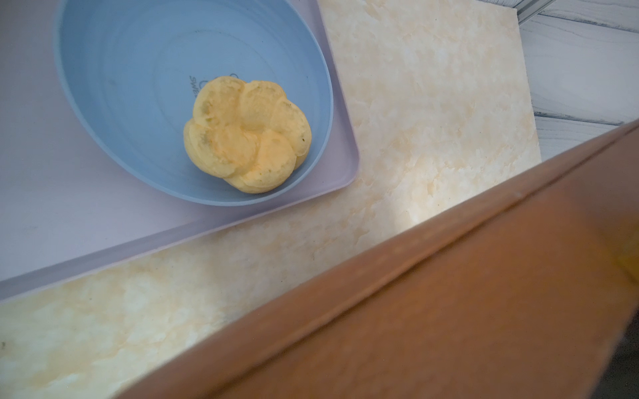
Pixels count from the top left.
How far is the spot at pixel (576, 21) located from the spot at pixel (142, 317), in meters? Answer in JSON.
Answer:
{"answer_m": 0.791}
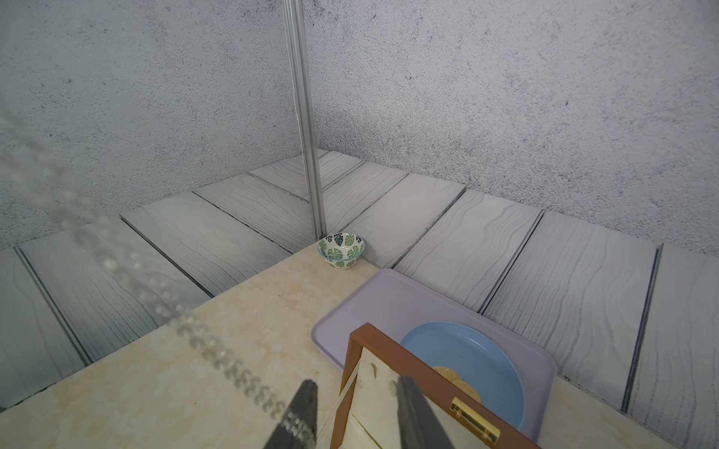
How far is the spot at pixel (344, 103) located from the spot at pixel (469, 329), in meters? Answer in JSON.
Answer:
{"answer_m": 0.509}
